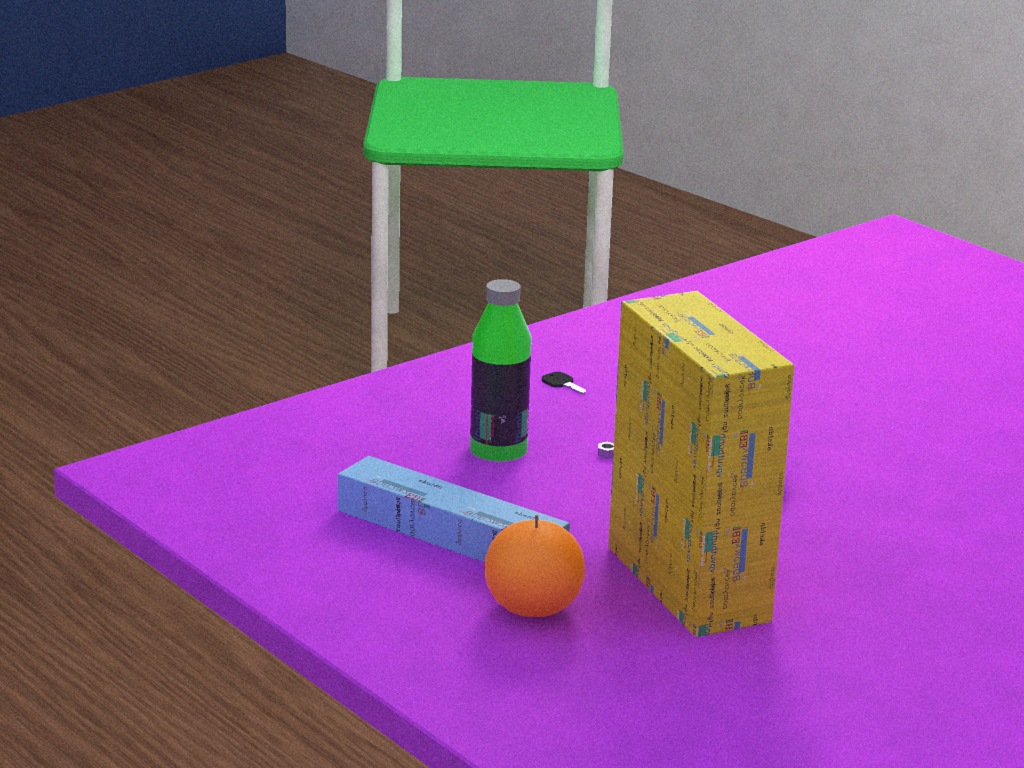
(1) camera to the bottle near (x=500, y=376) distance pls
Roughly is fine.
Solution: 2.0 m
(2) How far back from the lens is the key near (x=561, y=381)? Roughly is fine.
Solution: 2.2 m
(3) From this vantage point, how far off is the point at (x=282, y=359)? Roughly is fine.
Solution: 4.2 m
(4) quick check: the point at (x=513, y=472) or the box near (x=699, y=460) closer to cam?
Solution: the box near (x=699, y=460)
(5) From where this photo was taken, how far away is the point at (x=357, y=510)? Roughly is fine.
Solution: 2.0 m
(6) Say which is more distant from the camera: the point at (x=297, y=541) or the point at (x=674, y=183).
Solution: the point at (x=674, y=183)
(7) The key near (x=561, y=381) from the point at (x=513, y=472), distance? Roughly is fine.
Solution: 0.2 m
